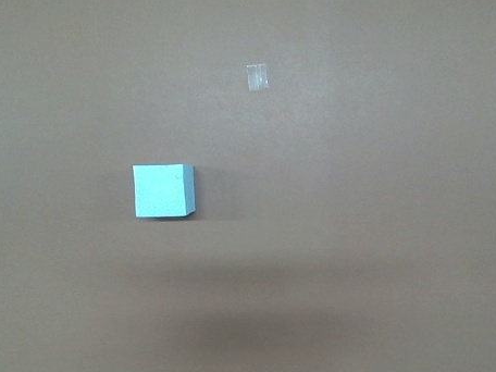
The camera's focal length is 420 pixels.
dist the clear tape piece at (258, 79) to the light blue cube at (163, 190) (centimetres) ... 17.9
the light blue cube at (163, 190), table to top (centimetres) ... 5.4
